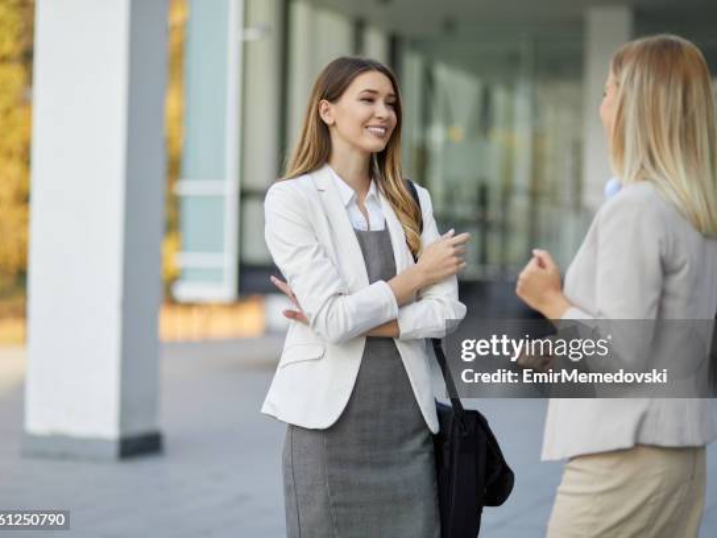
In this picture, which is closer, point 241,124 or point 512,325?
point 512,325

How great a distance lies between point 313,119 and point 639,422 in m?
1.77

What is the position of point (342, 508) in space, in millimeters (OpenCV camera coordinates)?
(-41, 596, 5093)

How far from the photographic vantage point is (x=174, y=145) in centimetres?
3904

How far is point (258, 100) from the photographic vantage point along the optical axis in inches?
1122

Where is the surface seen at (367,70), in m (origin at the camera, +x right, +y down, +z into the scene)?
(0.02, -0.52, 5.39)

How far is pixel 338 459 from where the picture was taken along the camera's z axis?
5105 mm

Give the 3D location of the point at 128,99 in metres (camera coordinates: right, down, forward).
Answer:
(-1.48, -1.09, 13.15)

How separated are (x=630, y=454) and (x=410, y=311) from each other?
4.01 feet

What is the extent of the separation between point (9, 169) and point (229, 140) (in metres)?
5.57

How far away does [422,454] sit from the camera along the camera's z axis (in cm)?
516

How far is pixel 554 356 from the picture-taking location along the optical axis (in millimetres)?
4084

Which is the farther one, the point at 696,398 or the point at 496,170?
the point at 496,170

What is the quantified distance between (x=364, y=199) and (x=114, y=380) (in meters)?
7.90

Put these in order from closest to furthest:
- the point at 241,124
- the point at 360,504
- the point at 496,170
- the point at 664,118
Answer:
1. the point at 664,118
2. the point at 360,504
3. the point at 241,124
4. the point at 496,170

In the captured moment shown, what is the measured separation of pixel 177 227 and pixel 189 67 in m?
13.5

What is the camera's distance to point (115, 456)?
13209 mm

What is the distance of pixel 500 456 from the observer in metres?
5.10

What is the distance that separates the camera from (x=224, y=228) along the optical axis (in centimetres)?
2751

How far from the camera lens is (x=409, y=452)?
5131 millimetres

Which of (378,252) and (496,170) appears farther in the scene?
(496,170)

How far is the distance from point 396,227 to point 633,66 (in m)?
1.45

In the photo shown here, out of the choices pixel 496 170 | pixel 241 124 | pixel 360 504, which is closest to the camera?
pixel 360 504
